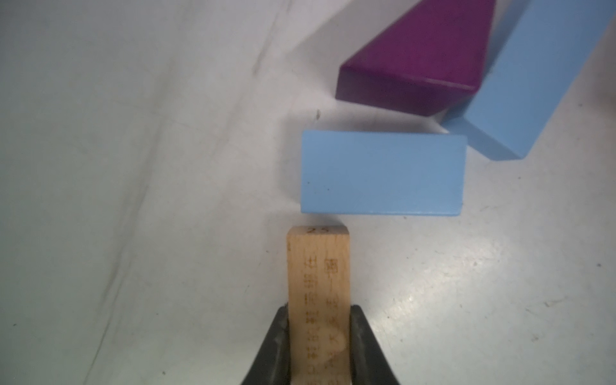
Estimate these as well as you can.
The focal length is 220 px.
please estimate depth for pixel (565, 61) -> approx. 0.071 m
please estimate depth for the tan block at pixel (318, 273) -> approx. 0.077 m
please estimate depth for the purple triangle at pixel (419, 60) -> approx. 0.061 m
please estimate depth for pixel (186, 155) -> approx. 0.089 m
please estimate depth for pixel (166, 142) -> approx. 0.088 m
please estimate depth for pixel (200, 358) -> approx. 0.099 m
